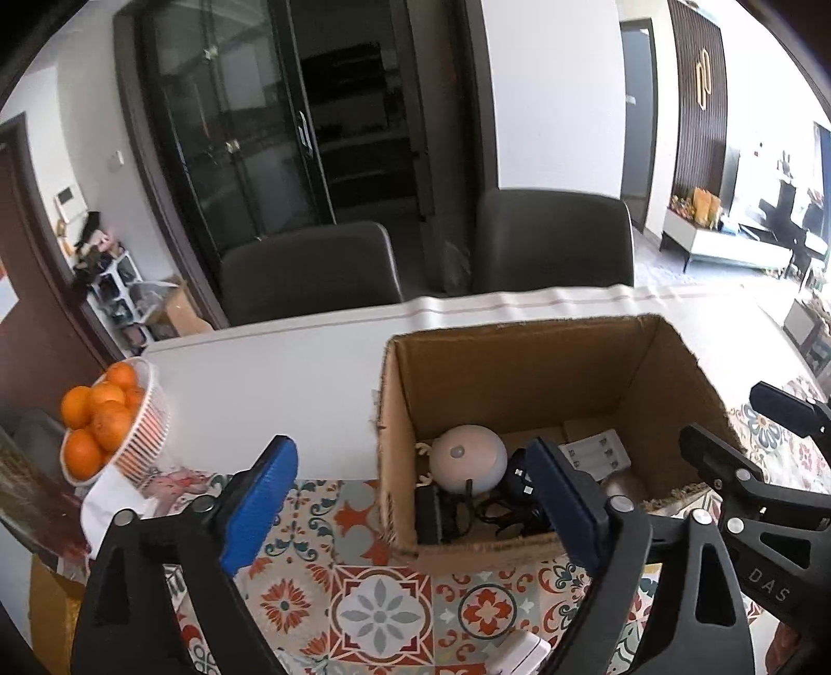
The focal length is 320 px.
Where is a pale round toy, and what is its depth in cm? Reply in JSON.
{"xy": [470, 460], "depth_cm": 26.3}
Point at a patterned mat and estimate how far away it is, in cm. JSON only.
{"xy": [374, 613], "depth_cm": 21.0}
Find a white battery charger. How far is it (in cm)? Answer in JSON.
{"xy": [595, 457], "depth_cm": 26.0}
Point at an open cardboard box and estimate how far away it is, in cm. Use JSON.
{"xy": [509, 364], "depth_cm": 24.6}
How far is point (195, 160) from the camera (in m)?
1.02
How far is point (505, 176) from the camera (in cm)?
109.3
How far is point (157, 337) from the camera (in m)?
1.37
